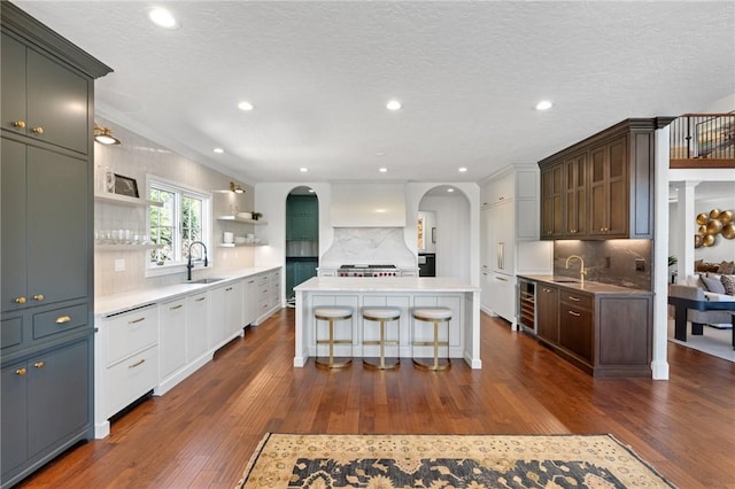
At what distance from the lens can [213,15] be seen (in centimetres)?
180

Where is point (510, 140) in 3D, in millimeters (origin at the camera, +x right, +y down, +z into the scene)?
(1659, -1206, 4051)

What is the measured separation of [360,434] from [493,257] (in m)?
4.60

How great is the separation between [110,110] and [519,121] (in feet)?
12.3

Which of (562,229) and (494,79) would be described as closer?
(494,79)

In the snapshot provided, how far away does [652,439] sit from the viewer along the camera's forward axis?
237cm

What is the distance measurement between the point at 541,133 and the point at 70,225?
165 inches

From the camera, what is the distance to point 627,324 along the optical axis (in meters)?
3.44

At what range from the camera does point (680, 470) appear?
2.04m

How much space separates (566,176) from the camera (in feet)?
14.7

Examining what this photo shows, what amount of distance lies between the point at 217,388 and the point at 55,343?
1452 millimetres

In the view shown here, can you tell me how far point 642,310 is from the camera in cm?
344

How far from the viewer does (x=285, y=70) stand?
236 centimetres

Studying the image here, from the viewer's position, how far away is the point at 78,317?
2215mm

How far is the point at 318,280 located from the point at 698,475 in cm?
351

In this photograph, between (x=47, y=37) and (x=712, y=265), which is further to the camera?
(x=712, y=265)

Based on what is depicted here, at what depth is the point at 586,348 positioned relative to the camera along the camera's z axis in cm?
358

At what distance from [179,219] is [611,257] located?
17.1ft

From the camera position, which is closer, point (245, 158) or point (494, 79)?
point (494, 79)

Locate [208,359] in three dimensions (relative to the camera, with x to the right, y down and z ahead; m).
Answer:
(-1.79, 1.30, 3.93)

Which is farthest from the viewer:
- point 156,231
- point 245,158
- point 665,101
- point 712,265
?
point 712,265

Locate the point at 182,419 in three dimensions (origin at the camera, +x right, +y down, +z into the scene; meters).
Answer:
(-1.40, 1.32, 2.63)

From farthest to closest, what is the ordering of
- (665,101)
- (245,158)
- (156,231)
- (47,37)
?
1. (245,158)
2. (156,231)
3. (665,101)
4. (47,37)
